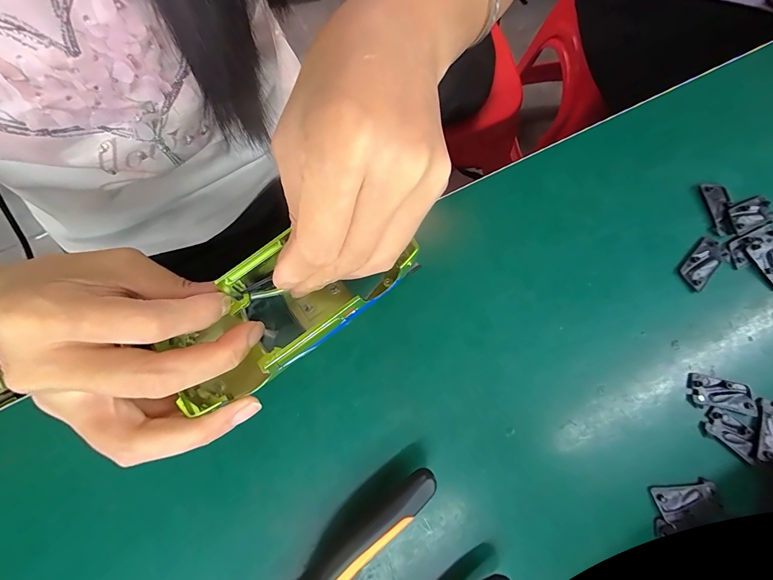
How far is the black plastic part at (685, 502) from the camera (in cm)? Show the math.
Edge pixels: (652, 499), (715, 489)
Actual size ≈ 3.3 cm
Apparent size = sqrt((715 - 652)^2 + (499 - 489)^2) = 64 px
Focal length ≈ 350 px
Depth = focal length * actual size / apparent size = 350 * 3.3 / 64 = 18.0 cm
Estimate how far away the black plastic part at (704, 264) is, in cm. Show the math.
Edge pixels: (717, 241), (686, 284)
Actual size ≈ 3.2 cm
Apparent size = sqrt((717 - 686)^2 + (284 - 241)^2) = 53 px
Depth = focal length * actual size / apparent size = 350 * 3.2 / 53 = 21.1 cm
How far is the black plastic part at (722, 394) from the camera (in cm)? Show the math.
Edge pixels: (686, 387), (755, 404)
Actual size ≈ 3.9 cm
Apparent size = sqrt((755 - 686)^2 + (404 - 387)^2) = 71 px
Depth = focal length * actual size / apparent size = 350 * 3.9 / 71 = 19.2 cm
